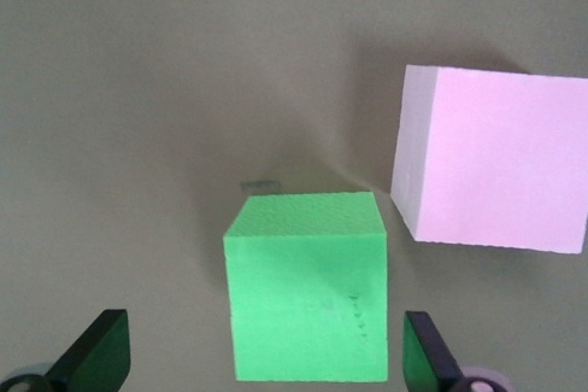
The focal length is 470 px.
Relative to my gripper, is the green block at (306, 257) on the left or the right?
From what I can see, right.

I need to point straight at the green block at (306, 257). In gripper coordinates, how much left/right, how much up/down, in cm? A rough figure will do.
Move 1 cm right and 3 cm up.

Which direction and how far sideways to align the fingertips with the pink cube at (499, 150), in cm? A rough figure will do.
Close to 8 cm right.

